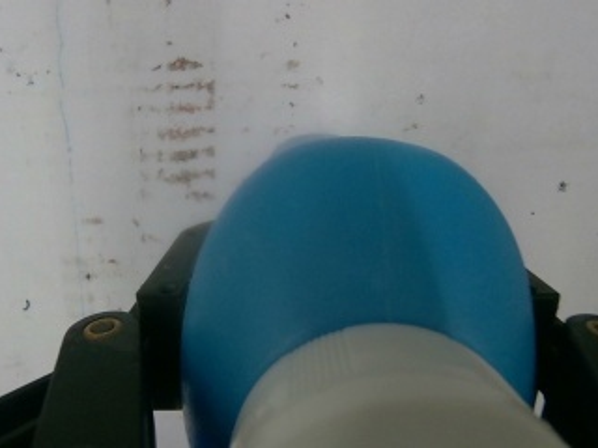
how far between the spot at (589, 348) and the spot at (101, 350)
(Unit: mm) 79mm
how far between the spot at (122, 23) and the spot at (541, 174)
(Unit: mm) 227mm
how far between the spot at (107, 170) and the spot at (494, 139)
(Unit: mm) 202mm
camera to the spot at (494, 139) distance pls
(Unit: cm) 21.1cm
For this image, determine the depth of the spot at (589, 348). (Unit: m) 0.066m
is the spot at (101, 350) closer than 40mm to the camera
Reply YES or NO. NO
